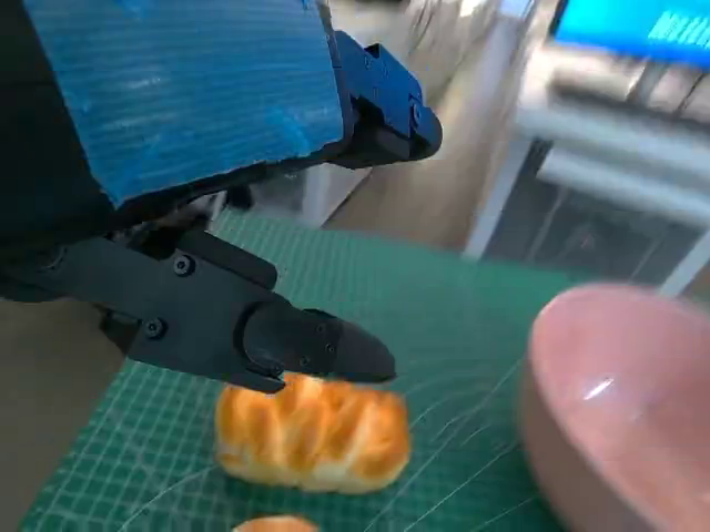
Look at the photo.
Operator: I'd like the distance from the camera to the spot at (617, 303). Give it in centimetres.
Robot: Approximately 31.4 cm.
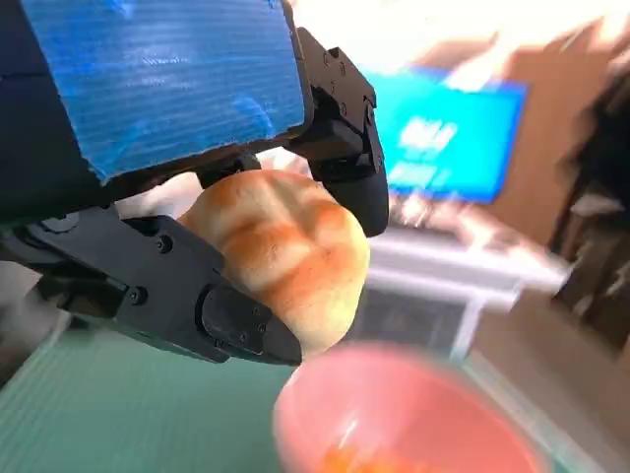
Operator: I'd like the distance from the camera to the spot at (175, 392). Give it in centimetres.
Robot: Approximately 40.2 cm.
